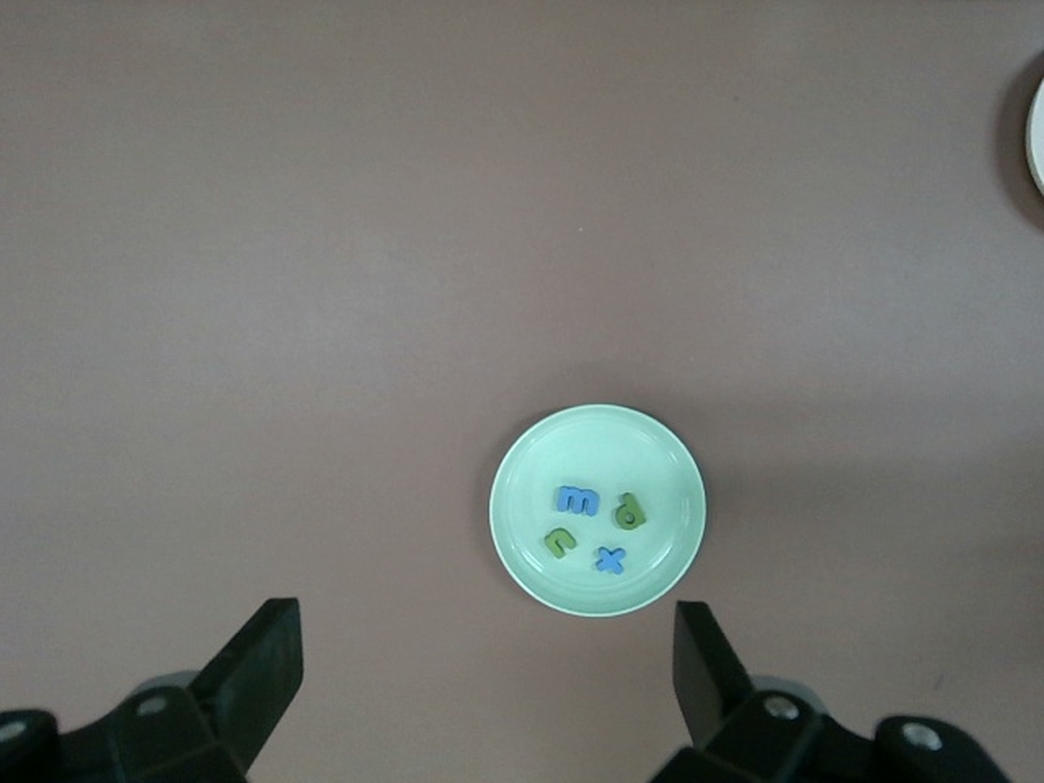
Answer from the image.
What would you say the width of the green plate is?
201 millimetres
